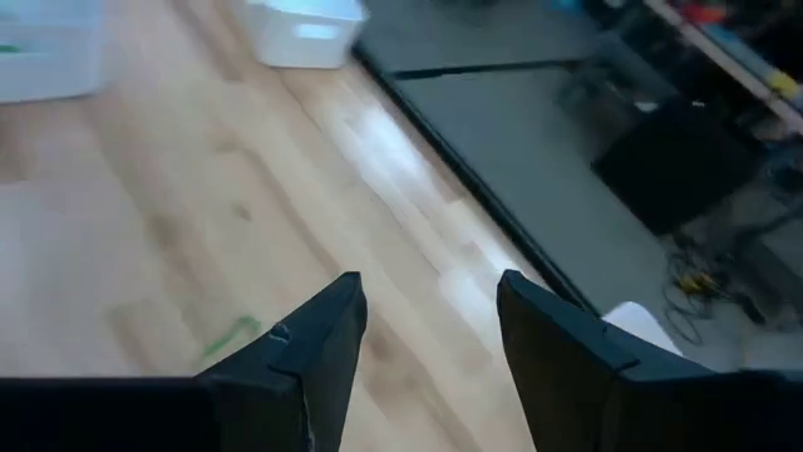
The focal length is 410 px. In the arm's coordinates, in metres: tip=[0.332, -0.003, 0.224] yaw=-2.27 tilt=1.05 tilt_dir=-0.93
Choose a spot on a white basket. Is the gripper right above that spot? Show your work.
White basket: at (52, 29)
Going straight down, the gripper lands at: (285, 440)
Gap right in the picture ~ -0.241 m
Gap up in the picture ~ 0.264 m
Picture right, in the arm's axes = (cos(yaw), sin(yaw)) = (cos(-2.27), sin(-2.27)) = (-0.644, -0.765)
Picture up, in the arm's axes = (-sin(yaw), cos(yaw)) = (0.765, -0.644)
Move = gap right * picture right + gap up * picture up = -0.241 * (-0.644, -0.765) + 0.264 * (0.765, -0.644) = (0.357, 0.014) m
Target = tip + move = (0.332, -0.003) + (0.357, 0.014) = (0.689, 0.011) m
Length of the move = sqrt(0.357**2 + 0.014**2) = 0.357 m
Lined up (within 0.02 m)? 0.357 >= 0.02, so no
